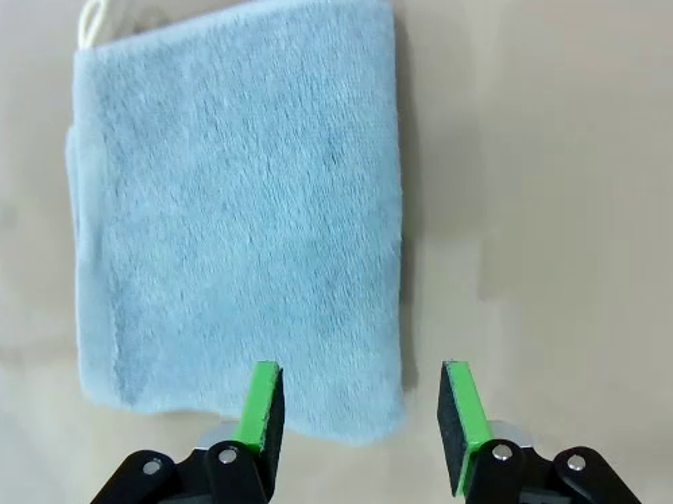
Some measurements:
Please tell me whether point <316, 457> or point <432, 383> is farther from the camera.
The more distant is point <316, 457>.
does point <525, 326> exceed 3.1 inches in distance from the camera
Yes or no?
yes
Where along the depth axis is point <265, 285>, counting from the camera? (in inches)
The camera is 8.3 inches from point <265, 285>.
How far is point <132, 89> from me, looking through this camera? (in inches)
Its depth is about 8.6 inches.
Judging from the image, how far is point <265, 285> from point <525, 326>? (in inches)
Approximately 4.4 inches.
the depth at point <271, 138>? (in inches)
Looks like 7.7 inches.
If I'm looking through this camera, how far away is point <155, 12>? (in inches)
That's 8.3 inches.
